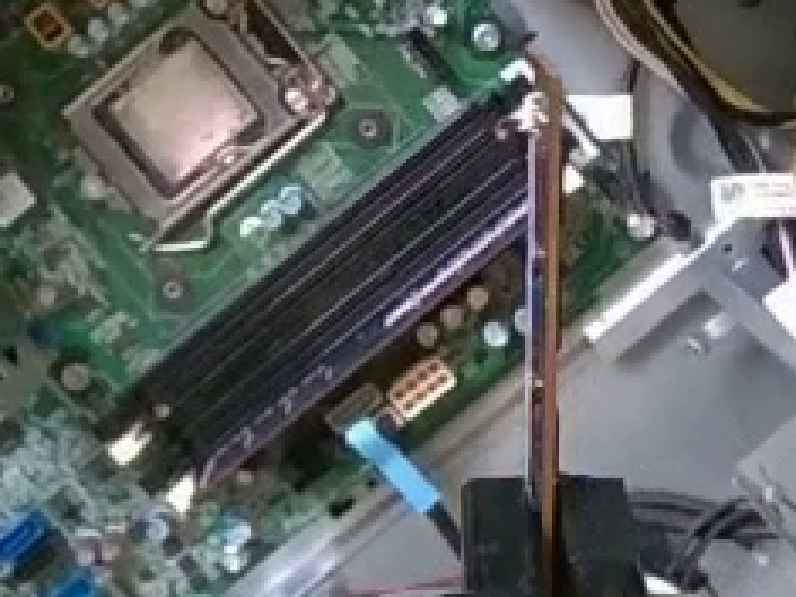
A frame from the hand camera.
In the real world, how wide is the CPU socket, in meters? Round it. The real width of the CPU socket is roughly 0.07 metres.
Along the viewing direction, how far away is the CPU socket, in meters? Round it. The distance from the camera to the CPU socket is 0.39 metres.
Give me the range from the camera to the green motherboard. Measure in meters. Round it. From where the picture was taken, the green motherboard is about 0.39 metres away.
The CPU socket at (198, 113) is how far from the green motherboard at (137, 18), in meters? Round it. The green motherboard at (137, 18) and the CPU socket at (198, 113) sit about 0.03 metres from each other.
